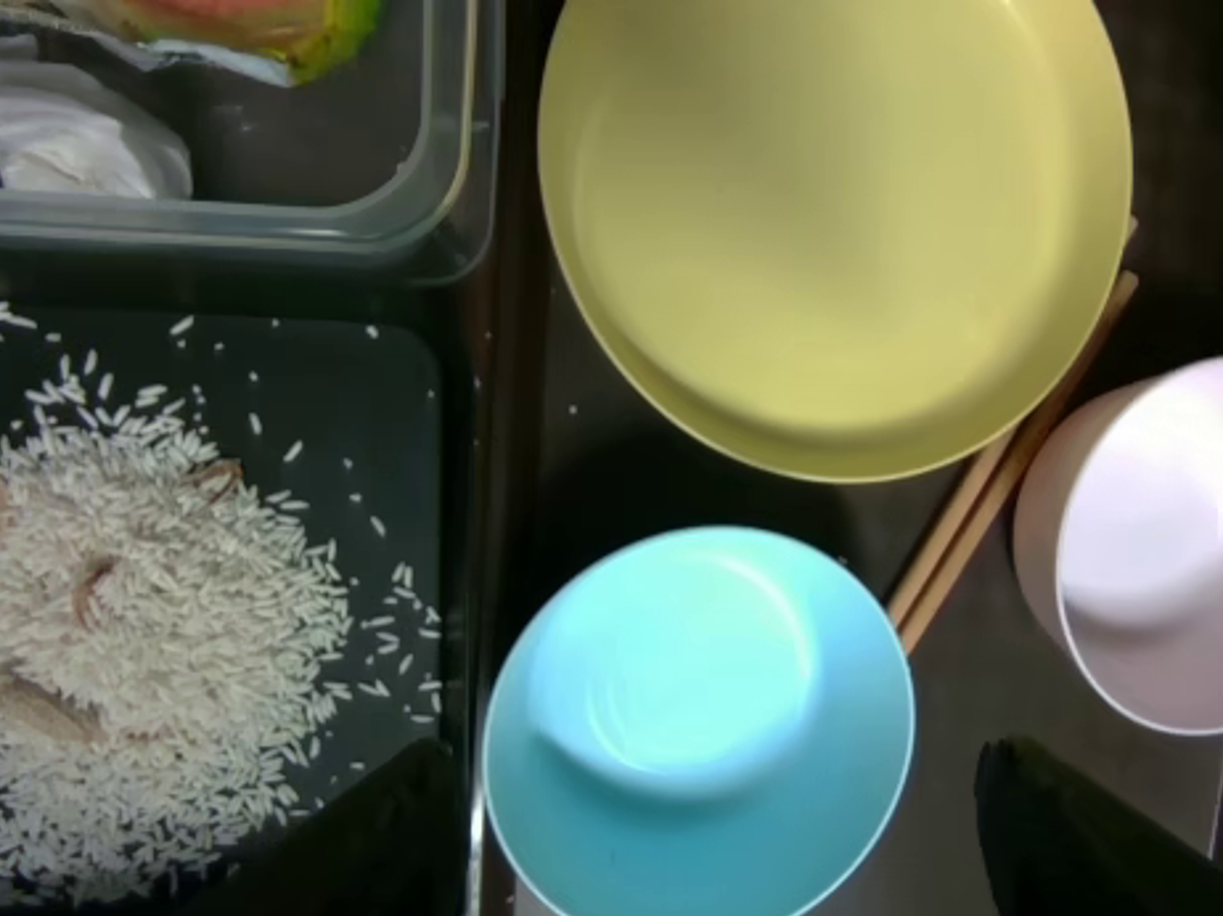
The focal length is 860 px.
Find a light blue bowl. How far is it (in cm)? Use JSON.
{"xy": [694, 753], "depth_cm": 27.8}
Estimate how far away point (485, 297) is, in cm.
24.7
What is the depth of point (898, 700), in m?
0.246
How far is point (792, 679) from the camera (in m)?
0.281
